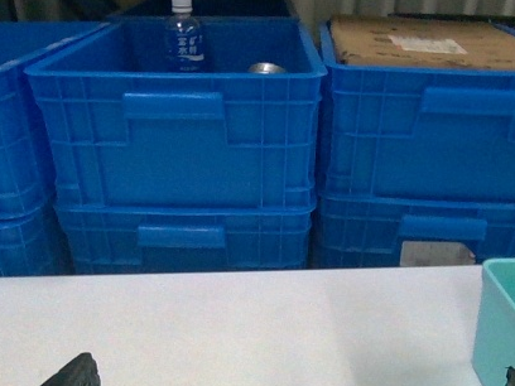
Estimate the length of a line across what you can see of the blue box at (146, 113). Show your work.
True span: about 28.9 cm
Edges: (44, 113), (317, 113)
Span in the image = 317 - 44 = 273 px
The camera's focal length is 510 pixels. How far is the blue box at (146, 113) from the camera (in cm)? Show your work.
Depth = focal length * true span / span in the image = 510 * 28.9 / 273 = 54.0 cm
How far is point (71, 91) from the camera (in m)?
0.526
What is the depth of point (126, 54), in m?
0.844
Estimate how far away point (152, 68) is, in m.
0.899
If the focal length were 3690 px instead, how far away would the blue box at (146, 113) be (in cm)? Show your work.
Depth = focal length * true span / span in the image = 3690 * 28.9 / 273 = 390.6 cm
